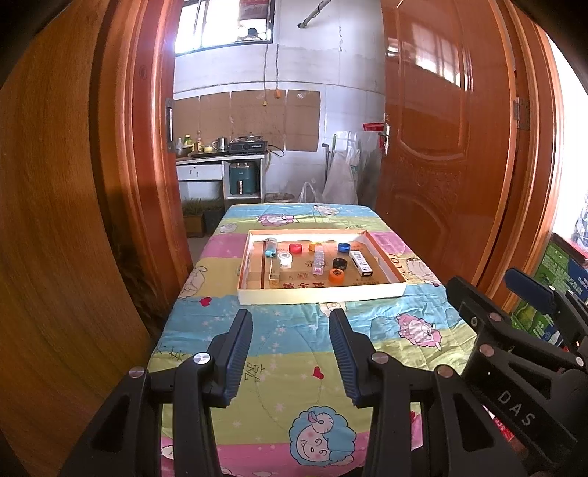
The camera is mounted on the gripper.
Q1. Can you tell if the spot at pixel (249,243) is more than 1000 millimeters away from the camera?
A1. No.

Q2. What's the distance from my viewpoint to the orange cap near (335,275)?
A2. Approximately 421 millimeters.

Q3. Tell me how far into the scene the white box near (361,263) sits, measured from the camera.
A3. Approximately 457 millimeters.

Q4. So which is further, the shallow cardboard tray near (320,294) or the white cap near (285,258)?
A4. The white cap.

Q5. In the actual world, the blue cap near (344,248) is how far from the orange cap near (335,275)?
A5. Approximately 112 millimeters.

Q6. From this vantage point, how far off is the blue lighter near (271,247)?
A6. Approximately 505 millimeters.

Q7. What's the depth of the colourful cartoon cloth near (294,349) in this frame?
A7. Approximately 295 millimeters.

